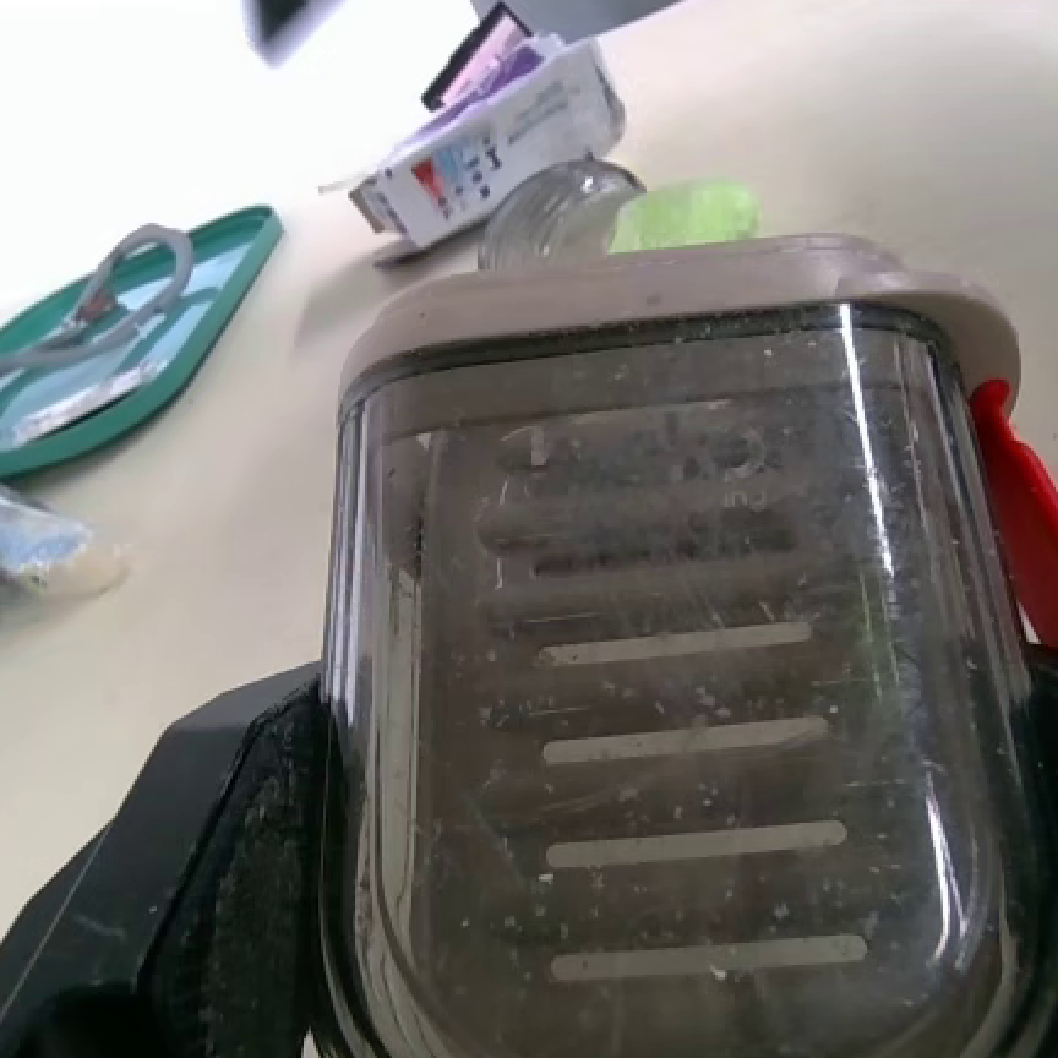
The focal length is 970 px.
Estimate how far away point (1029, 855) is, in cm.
7.5
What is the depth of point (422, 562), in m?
0.088
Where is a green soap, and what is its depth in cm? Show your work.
Position in the image: (691, 214)
Edge pixels: (615, 223), (758, 205)
Apparent span = √((758 - 615)² + (223 - 205)²) = 144 px
Physical span ≈ 4.3 cm
Depth = focal length × physical span / apparent span = 970 × 4.3 / 144 = 29.0 cm
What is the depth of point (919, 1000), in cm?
6.8
